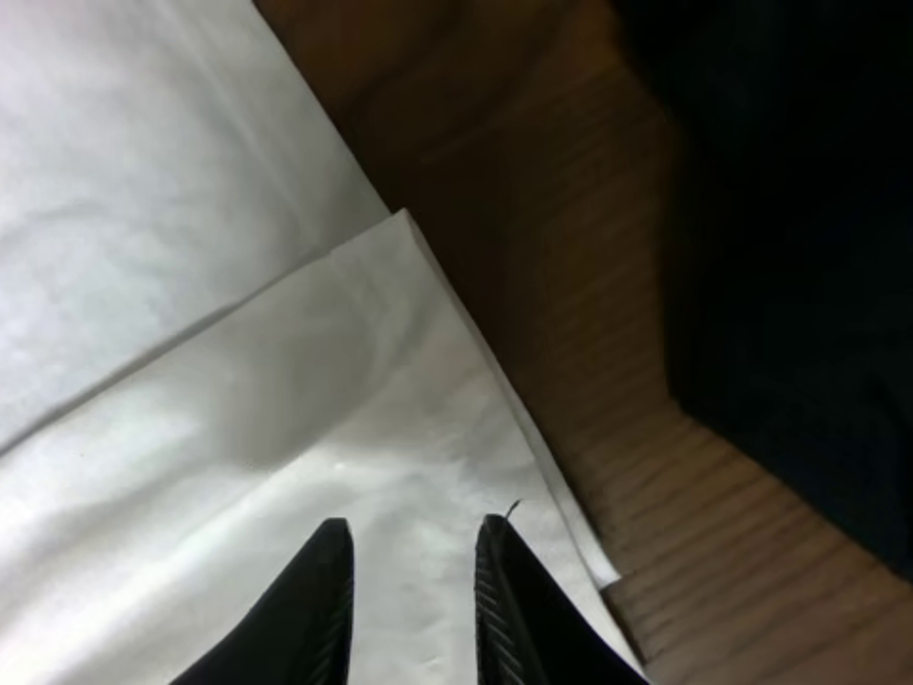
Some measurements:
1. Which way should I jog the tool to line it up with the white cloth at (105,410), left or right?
left
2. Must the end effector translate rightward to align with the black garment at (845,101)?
yes
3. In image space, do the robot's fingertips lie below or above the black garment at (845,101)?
below
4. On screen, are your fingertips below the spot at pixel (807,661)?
no
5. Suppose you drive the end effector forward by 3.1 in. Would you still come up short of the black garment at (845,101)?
no
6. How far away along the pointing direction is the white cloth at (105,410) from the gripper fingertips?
0.057 m
